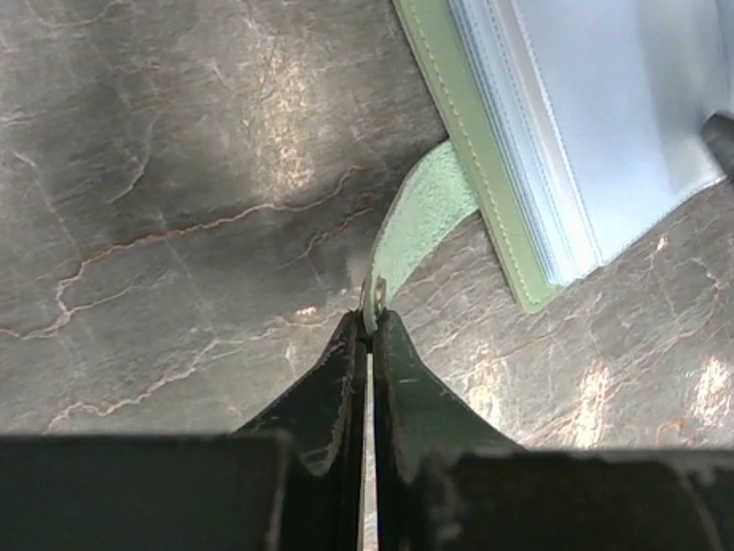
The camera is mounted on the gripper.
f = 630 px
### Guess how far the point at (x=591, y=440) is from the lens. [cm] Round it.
23 cm, roughly.

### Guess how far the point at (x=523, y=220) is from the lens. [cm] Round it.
17 cm, roughly.

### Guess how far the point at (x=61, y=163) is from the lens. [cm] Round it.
12 cm, roughly.

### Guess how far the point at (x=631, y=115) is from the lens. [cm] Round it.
17 cm, roughly.

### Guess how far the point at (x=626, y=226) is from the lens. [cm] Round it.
18 cm, roughly.

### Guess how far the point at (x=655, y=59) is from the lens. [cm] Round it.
16 cm, roughly.

